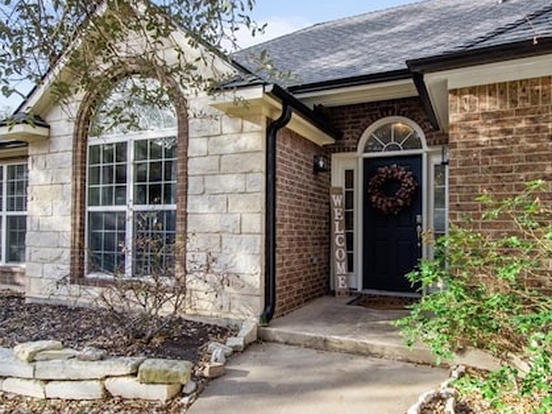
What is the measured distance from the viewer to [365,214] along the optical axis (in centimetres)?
696

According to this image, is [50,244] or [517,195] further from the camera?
[50,244]

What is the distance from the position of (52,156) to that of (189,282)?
3443mm

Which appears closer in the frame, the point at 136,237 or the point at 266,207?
the point at 266,207

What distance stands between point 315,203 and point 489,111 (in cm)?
328

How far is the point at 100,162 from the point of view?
7.01 meters

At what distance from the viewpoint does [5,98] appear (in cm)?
349

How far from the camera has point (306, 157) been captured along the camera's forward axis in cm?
643

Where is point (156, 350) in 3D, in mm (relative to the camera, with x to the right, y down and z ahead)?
(-1261, 1526, 4718)

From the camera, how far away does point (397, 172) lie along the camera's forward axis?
6.52 meters

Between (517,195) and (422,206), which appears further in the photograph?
(422,206)

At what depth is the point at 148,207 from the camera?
255 inches

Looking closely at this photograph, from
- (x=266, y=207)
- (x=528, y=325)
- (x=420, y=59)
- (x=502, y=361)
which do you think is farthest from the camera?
(x=266, y=207)

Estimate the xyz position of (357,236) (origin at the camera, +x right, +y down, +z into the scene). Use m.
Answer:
(1.40, 0.50, 7.01)

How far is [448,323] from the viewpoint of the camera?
3.30 metres

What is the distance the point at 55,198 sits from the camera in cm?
719

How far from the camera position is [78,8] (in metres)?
3.82

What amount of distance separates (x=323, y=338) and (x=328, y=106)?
3.76 meters

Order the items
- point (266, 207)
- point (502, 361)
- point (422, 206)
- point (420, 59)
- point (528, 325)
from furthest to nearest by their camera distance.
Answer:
1. point (422, 206)
2. point (266, 207)
3. point (420, 59)
4. point (502, 361)
5. point (528, 325)

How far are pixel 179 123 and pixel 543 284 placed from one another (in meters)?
4.91

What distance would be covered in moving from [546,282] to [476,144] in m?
1.47

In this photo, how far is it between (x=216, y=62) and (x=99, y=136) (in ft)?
8.57

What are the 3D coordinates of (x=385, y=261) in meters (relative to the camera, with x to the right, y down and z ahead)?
(1.82, 0.90, 6.80)
